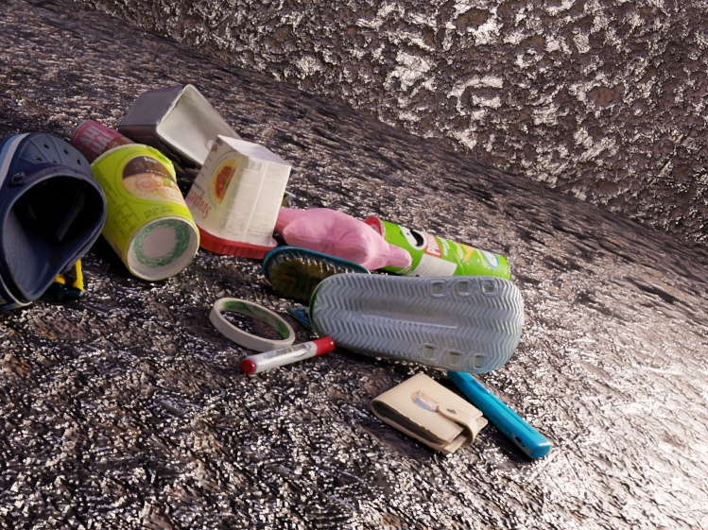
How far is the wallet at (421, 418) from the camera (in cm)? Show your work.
Edge pixels: (389, 389), (471, 442)
Real size across the view ~ 9.1 cm
Apparent size = sqrt((471 - 389)**2 + (442 - 389)**2) = 98 px
Focal length ~ 870 px
Distance = focal length * real size / apparent size = 870 * 9.1 / 98 = 80.8 cm
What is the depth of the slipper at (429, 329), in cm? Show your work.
Edge pixels: (310, 321), (523, 324)
Real size across the view ~ 22.9 cm
Apparent size = sqrt((523 - 310)**2 + (324 - 321)**2) = 213 px
Distance = focal length * real size / apparent size = 870 * 22.9 / 213 = 93.5 cm
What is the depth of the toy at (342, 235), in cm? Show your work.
Edge pixels: (277, 216), (411, 258)
Real size across the view ~ 18.5 cm
Apparent size = sqrt((411 - 277)**2 + (258 - 216)**2) = 140 px
Distance = focal length * real size / apparent size = 870 * 18.5 / 140 = 115.0 cm
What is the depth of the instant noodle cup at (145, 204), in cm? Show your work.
Edge pixels: (116, 146), (167, 278)
Real size across the view ~ 14.8 cm
Apparent size = sqrt((167 - 116)**2 + (278 - 146)**2) = 142 px
Distance = focal length * real size / apparent size = 870 * 14.8 / 142 = 90.7 cm
